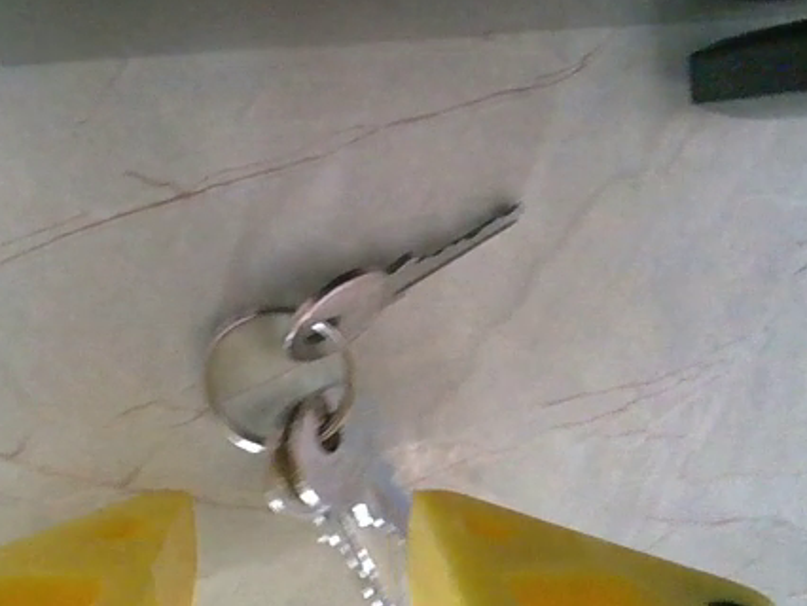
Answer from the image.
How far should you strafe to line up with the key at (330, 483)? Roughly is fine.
4 mm to the right
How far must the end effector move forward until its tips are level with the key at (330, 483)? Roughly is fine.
11 mm
